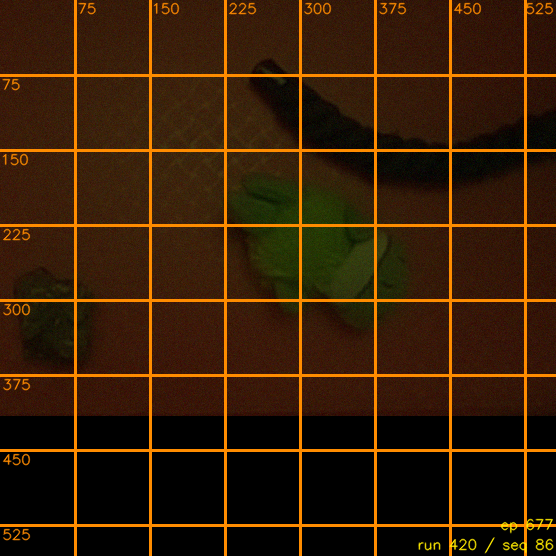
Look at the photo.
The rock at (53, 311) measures 0.028 metres across.
